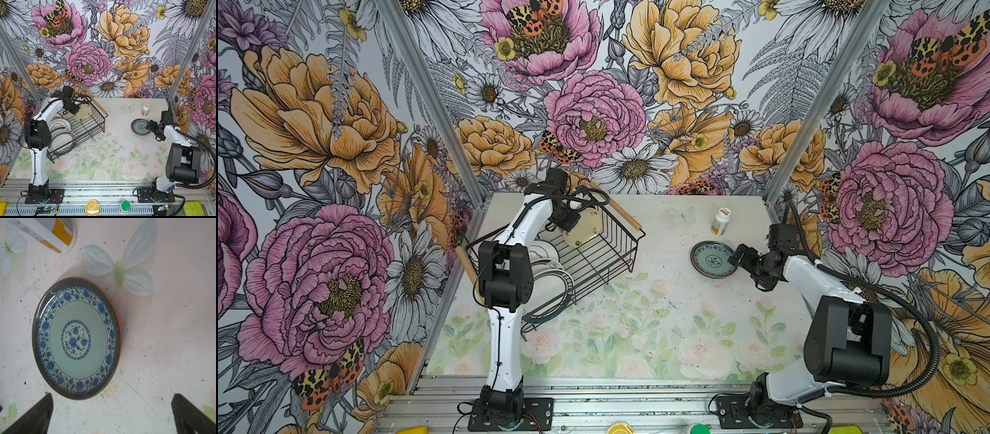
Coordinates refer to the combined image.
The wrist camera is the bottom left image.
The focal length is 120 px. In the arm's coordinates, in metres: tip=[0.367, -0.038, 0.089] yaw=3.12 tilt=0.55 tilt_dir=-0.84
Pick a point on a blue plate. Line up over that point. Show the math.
Blue plate: at (77, 338)
Going straight down, the gripper lands at: (133, 366)
Offset right in the image ≈ -0.078 m
Offset up in the image ≈ 0.033 m
Image right, in the arm's axes = (cos(yaw), sin(yaw)) = (cos(3.12), sin(3.12)) = (-1.000, 0.022)
Image up, in the arm's axes = (-sin(yaw), cos(yaw)) = (-0.022, -1.000)
Move = offset right × image right + offset up × image up = -0.078 × (-1.000, 0.022) + 0.033 × (-0.022, -1.000) = (0.077, -0.035) m
Target = tip + move = (0.367, -0.038) + (0.077, -0.035) = (0.444, -0.073) m
Length of the move = √(0.077² + (-0.035)²) = 0.085 m
Lined up before the move (within 0.02 m)? 0.085 ≥ 0.02, so no
